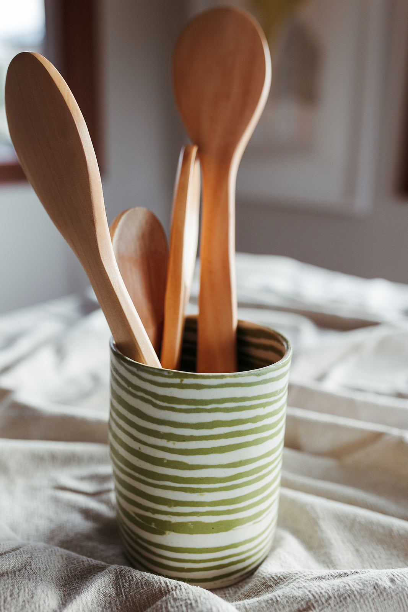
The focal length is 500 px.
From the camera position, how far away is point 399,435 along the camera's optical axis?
41 cm

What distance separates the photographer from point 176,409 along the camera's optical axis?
24cm

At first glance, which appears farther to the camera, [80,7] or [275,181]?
[275,181]

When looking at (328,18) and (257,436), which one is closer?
(257,436)

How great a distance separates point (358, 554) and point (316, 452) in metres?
0.12

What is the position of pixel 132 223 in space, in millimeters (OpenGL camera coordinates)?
(-42, 49, -296)

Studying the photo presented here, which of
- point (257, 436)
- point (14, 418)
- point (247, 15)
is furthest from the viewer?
point (14, 418)

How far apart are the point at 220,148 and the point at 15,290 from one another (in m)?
1.63

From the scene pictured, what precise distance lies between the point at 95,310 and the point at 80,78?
136 centimetres

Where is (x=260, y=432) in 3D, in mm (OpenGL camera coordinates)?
(29, -65, -259)

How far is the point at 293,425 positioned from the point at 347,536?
123 millimetres

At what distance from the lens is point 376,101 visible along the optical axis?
189cm

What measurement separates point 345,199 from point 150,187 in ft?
2.88

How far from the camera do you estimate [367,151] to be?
76.0 inches

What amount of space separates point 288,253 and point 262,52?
78.1 inches

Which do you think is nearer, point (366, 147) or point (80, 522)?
point (80, 522)

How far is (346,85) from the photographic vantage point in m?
1.90

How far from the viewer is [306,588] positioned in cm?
24

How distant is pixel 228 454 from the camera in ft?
0.83

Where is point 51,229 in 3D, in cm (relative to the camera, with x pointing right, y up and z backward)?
(-57, 29, -188)

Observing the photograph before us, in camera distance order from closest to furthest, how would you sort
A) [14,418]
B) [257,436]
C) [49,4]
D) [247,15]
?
[257,436], [247,15], [14,418], [49,4]

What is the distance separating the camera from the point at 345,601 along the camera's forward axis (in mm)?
234

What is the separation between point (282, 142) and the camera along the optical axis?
210 centimetres
